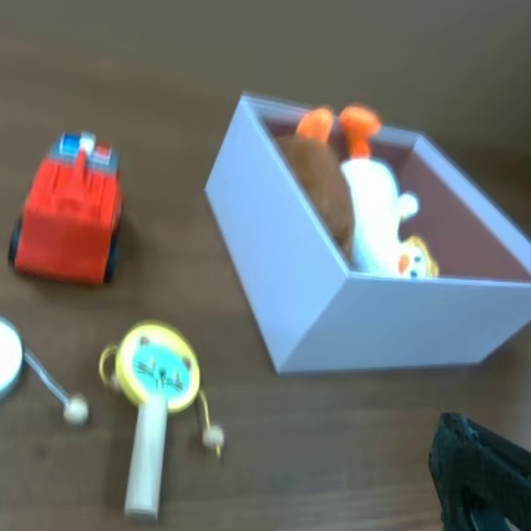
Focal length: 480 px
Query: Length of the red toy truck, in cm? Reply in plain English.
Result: It's about 8.9 centimetres long.
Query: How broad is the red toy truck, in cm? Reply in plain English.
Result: Close to 5.0 centimetres.
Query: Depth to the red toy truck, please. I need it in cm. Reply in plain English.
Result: Roughly 26.5 centimetres.
